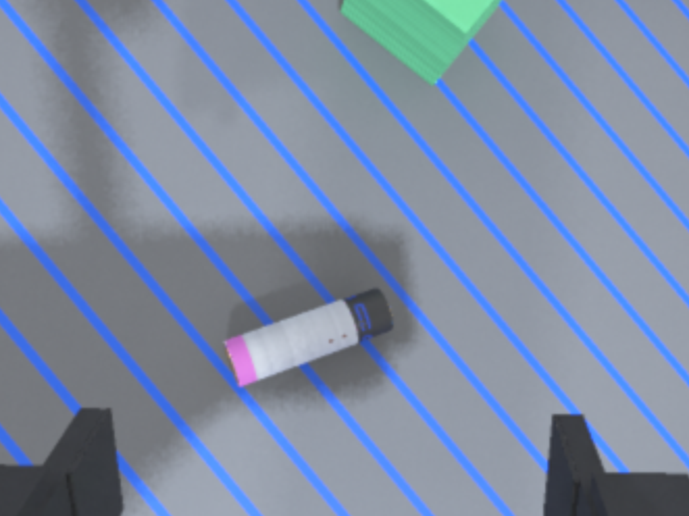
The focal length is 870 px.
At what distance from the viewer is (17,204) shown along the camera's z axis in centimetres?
26.7

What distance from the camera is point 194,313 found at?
0.268 m

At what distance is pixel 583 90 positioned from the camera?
1.016ft

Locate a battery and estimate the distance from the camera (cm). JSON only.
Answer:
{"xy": [309, 336], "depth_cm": 25.8}

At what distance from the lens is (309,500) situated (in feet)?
0.856

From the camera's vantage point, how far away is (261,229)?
10.94 inches

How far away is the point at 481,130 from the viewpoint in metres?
0.299

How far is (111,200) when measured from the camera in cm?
27.2

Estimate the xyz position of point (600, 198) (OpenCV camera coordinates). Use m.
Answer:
(0.090, -0.021, 0.301)

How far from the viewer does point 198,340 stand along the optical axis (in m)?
0.267

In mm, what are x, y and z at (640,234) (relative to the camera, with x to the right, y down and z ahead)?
(104, -8, 300)
